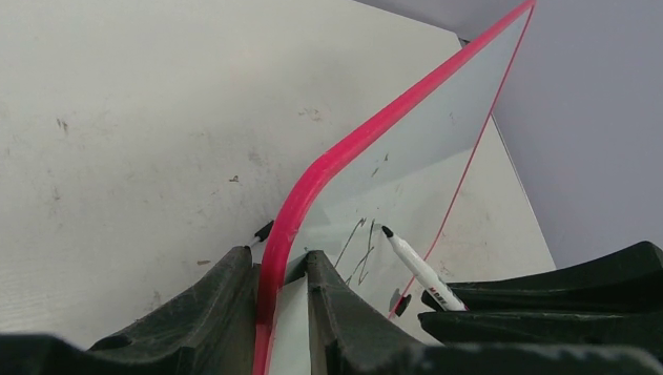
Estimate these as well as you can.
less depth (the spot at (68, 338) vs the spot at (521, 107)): The spot at (68, 338).
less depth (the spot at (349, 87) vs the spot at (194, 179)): The spot at (194, 179).
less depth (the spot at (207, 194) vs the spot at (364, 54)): The spot at (207, 194).
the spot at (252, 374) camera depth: 126 mm.
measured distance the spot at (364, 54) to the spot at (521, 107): 446 mm.
